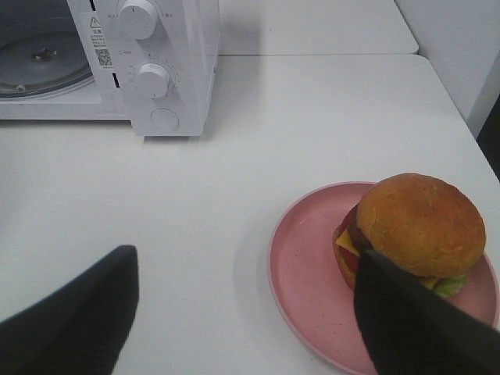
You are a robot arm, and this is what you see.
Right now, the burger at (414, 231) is 233 millimeters from the gripper tips.
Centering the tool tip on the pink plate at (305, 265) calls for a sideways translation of 59 millimeters to the right.
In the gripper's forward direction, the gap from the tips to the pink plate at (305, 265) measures 227 millimeters.
